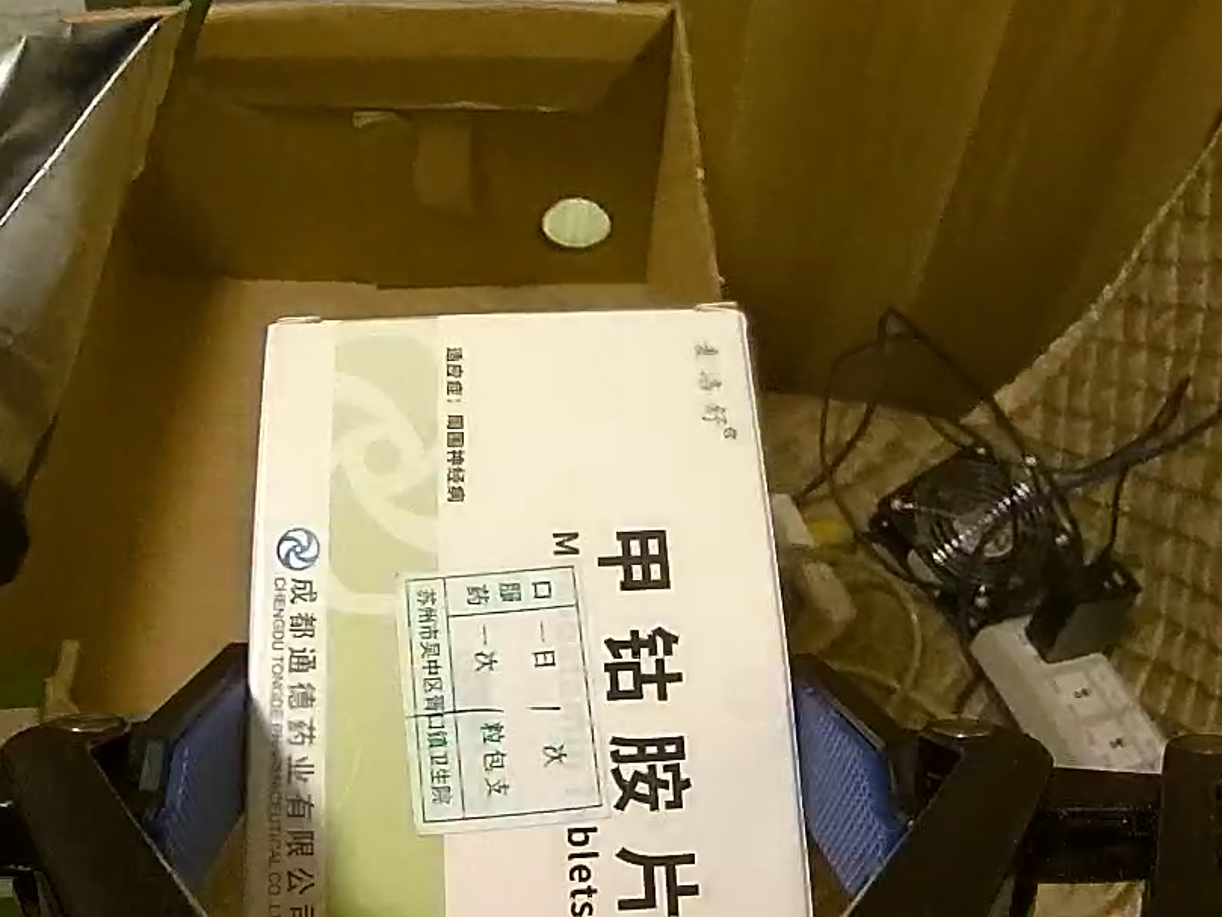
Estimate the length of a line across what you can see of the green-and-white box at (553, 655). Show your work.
Actual size ≈ 6.4 cm
Endpoints: (251, 648), (786, 661)
Apparent size = √((786 - 251)² + (661 - 648)²) = 535 px
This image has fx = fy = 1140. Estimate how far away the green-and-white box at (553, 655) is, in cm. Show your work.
Depth = focal length · actual size / apparent size = 1140 · 6.4 / 535 = 13.6 cm
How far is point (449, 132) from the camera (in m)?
0.383
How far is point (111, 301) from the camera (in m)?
0.420
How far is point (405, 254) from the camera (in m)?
0.432
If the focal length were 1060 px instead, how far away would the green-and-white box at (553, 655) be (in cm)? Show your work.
Depth = focal length · actual size / apparent size = 1060 · 6.4 / 535 = 12.7 cm
